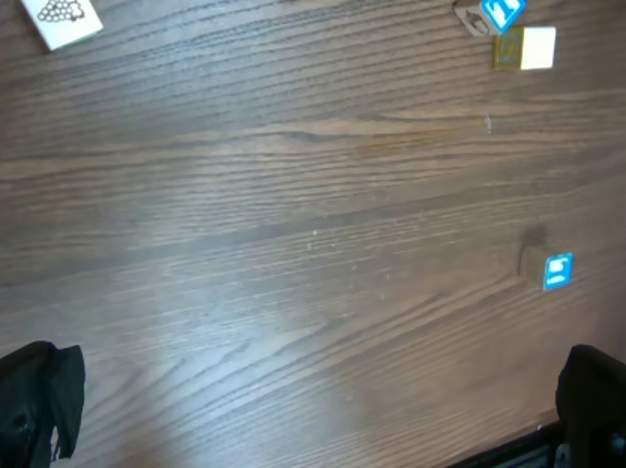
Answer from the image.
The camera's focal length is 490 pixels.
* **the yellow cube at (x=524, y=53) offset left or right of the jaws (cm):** right: 16.6
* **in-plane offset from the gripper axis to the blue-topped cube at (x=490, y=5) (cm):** right: 13.3 / up: 4.5
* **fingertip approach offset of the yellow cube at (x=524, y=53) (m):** 0.298
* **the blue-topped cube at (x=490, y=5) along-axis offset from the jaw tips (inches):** 11.5
